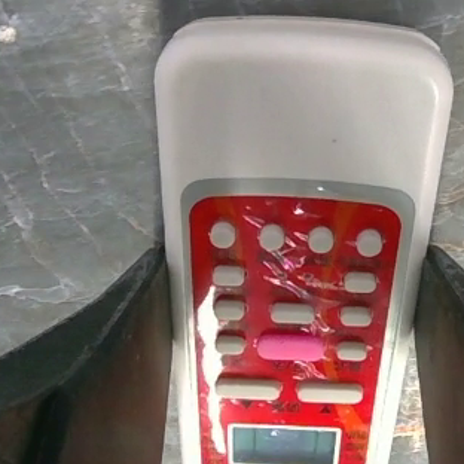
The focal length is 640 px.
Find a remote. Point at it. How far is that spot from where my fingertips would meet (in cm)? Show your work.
Where the fingertips would meet: pixel (297, 264), depth ≈ 14.9 cm
Remote: pixel (302, 100), depth ≈ 11.4 cm
Forward = object depth - fingertip depth = 11.4 - 14.9 = -3.5 cm
Right of the fingertips ≈ 0.1 cm
Down from the fingertips ≈ -3.3 cm
Distance = sqrt(forward^2 + right^2 + down^2) = sqrt((-3.5)^2 + 0.1^2 + (-3.3)^2) = 4.8 cm
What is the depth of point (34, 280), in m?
0.154
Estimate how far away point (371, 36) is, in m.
0.112
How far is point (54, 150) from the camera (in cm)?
13.6
